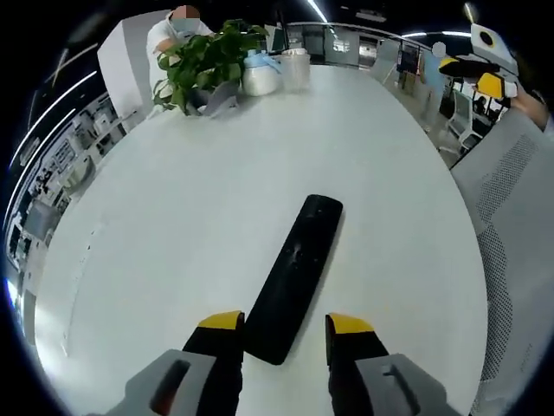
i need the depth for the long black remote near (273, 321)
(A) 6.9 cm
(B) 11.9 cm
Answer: B
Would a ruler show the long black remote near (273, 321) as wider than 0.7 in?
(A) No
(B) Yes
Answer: B
